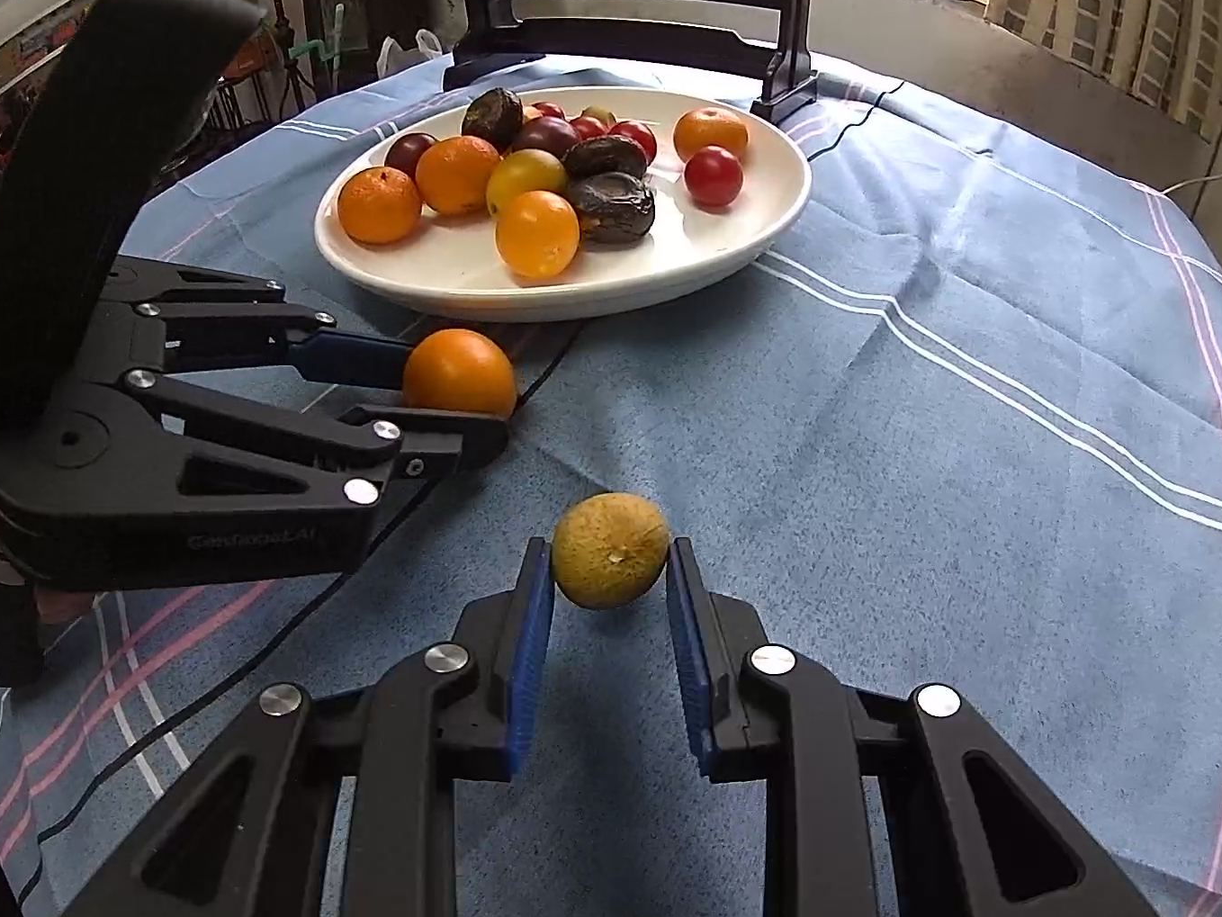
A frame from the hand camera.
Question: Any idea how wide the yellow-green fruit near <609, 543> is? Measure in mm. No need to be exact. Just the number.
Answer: 25

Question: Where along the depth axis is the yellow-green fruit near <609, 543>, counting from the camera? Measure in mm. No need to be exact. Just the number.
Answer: 113

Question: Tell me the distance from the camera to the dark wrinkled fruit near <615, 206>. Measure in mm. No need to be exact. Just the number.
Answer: 232

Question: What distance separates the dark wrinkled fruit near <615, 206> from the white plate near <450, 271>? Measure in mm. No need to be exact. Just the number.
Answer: 80

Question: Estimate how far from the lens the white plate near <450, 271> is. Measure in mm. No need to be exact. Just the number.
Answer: 240

